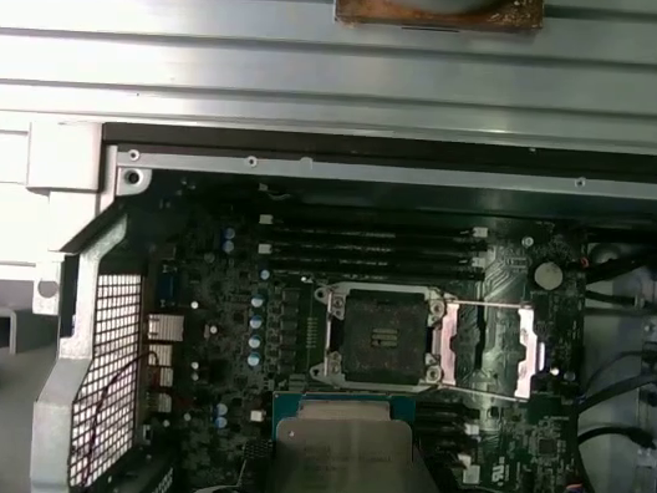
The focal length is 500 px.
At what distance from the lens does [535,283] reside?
35.5 cm

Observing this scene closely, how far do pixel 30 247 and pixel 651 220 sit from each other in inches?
17.51

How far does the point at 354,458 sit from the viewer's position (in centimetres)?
14.9

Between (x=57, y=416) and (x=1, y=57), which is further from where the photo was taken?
(x=1, y=57)

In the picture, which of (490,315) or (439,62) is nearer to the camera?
(490,315)

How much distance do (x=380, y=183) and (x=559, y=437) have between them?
0.259m

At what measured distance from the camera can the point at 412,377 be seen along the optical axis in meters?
0.349

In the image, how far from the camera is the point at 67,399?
0.199 metres

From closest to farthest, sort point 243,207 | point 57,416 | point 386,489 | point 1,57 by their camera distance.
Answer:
1. point 386,489
2. point 57,416
3. point 243,207
4. point 1,57

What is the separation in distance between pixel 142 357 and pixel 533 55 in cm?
36.4

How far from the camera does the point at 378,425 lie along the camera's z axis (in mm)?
150

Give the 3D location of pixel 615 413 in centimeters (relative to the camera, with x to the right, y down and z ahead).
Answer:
(21.4, 12.5, 36.7)

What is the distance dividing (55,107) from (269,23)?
0.178m

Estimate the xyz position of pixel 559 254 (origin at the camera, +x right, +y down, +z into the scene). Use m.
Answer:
(0.166, 0.006, 0.358)

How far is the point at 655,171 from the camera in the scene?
21.1 centimetres

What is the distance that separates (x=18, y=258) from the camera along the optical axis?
370 millimetres

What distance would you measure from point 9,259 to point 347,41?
1.019ft

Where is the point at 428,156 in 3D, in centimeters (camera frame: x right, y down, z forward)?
(4.1, -3.7, 20.8)

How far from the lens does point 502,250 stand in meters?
0.357

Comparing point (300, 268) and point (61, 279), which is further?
point (300, 268)

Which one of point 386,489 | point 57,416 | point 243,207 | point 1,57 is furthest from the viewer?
point 1,57

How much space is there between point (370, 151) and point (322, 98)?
19.3 centimetres

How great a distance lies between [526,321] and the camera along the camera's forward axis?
312 millimetres
